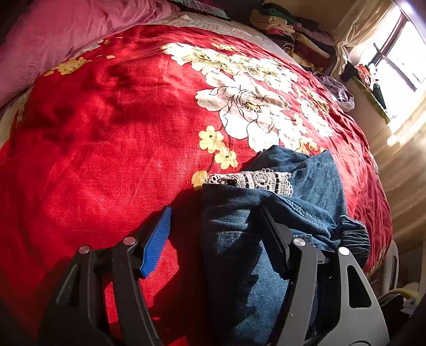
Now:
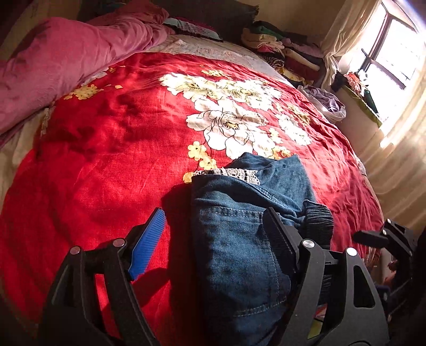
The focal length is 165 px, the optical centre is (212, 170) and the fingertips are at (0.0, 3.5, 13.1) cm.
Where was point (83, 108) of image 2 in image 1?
[65, 84]
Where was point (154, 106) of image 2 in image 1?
[153, 77]
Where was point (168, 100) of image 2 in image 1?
[173, 70]
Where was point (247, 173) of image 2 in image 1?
[279, 179]
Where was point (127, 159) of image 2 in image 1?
[112, 151]
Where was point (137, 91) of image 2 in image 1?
[132, 60]
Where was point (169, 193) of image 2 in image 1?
[172, 204]
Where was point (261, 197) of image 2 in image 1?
[293, 216]
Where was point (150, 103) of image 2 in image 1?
[149, 73]
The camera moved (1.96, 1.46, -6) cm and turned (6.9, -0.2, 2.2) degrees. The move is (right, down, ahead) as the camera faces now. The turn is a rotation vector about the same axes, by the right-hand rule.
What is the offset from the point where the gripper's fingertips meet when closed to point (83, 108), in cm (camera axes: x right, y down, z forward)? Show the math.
Same point in image 1: (65, 84)
Lens distortion: too large to triangulate
Estimated depth ≈ 19.4 cm
Right of the camera ≈ -21.2 cm
Down from the camera ≈ -10.0 cm
From the fingertips = (right, down, depth) - fingertips = (-21.2, -10.0, 19.4) - (0.0, 3.5, 13.1) = (-21.2, -13.5, 6.3) cm
If I closed now, would that point be between the fingertips? no
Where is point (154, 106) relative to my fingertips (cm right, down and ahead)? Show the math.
Same point in image 1: (153, 77)
Lens distortion: too large to triangulate
Estimated depth ≈ 23.5 cm
Right of the camera ≈ -9.2 cm
Down from the camera ≈ -10.0 cm
From the fingertips = (right, down, depth) - fingertips = (-9.2, -10.0, 23.5) - (0.0, 3.5, 13.1) = (-9.2, -13.5, 10.4) cm
If I closed now, would that point be between the fingertips? no
